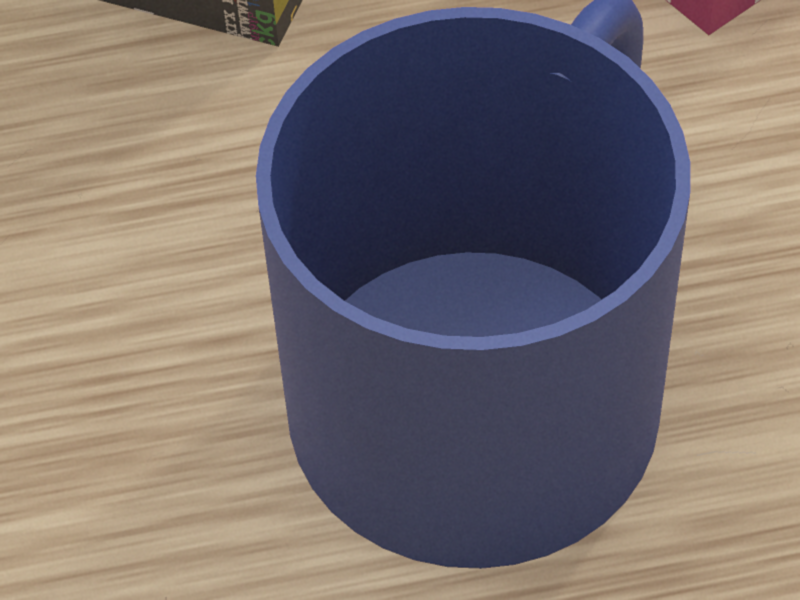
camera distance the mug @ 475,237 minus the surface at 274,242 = 3.9 in.
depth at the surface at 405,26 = 18.3 in.
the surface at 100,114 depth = 22.5 in.
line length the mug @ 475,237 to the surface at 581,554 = 3.4 in.
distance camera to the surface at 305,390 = 18.3 in.
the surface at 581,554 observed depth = 19.4 in.
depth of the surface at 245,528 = 19.7 in.
